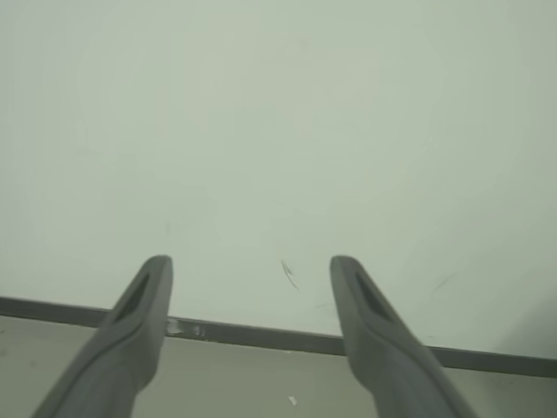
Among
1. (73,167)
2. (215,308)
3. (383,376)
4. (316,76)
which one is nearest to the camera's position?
(383,376)

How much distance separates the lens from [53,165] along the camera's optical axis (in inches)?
22.90

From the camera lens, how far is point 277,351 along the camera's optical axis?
0.746 metres

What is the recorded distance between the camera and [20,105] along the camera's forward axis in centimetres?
53.5

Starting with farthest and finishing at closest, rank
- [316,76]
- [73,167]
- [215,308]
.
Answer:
[215,308], [73,167], [316,76]

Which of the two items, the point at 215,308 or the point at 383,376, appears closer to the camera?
the point at 383,376

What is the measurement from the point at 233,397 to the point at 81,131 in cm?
48.0

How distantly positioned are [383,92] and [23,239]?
24.45 inches

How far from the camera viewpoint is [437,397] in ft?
0.221

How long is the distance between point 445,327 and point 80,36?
2.416ft

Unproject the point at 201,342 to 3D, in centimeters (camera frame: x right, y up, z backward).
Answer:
(-14.5, -25.1, -74.0)

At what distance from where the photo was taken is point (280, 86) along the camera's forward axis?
51.7 centimetres

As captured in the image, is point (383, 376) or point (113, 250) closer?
point (383, 376)

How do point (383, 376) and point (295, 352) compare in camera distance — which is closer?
point (383, 376)

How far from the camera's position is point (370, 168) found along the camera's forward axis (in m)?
0.571

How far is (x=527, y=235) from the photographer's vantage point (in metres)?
0.615

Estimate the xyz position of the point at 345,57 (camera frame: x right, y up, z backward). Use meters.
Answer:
(0.083, 0.189, -0.498)

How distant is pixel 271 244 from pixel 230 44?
30.6cm

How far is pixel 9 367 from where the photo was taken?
632 millimetres

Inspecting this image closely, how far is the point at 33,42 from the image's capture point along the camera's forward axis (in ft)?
1.620

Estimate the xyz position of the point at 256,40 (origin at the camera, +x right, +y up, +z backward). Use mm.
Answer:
(-27, 210, -491)

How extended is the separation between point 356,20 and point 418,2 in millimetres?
73

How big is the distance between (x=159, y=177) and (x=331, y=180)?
25.5 cm
